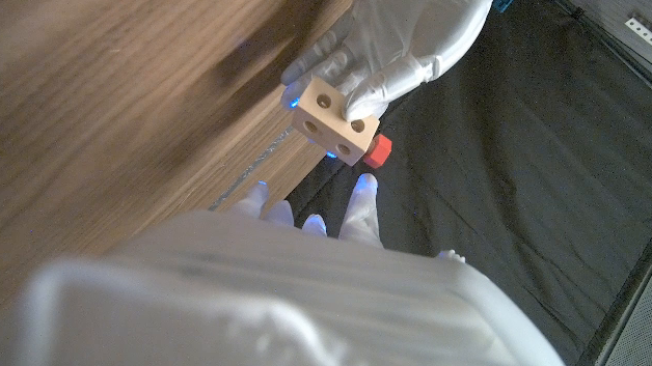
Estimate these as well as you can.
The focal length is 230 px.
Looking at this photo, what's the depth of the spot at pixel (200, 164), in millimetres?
about 268mm
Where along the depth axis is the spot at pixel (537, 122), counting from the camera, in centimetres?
about 69.4cm
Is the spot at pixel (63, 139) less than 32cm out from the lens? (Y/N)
Y
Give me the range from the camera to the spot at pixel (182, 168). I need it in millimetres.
about 249mm
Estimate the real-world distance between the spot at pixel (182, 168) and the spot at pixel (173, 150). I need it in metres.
about 0.029m
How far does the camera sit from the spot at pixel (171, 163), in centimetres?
about 23.3cm
